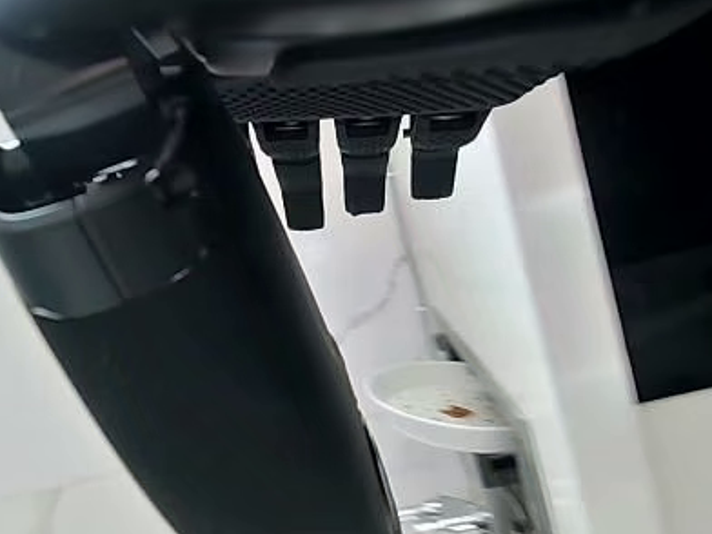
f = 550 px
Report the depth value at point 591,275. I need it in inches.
11.9 in.
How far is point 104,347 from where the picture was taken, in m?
0.059 m.
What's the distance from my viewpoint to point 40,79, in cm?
4.9 cm.
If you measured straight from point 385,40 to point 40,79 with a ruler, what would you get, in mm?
33 mm.
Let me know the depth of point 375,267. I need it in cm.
82.5 cm.
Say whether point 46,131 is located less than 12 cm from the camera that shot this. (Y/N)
Y.
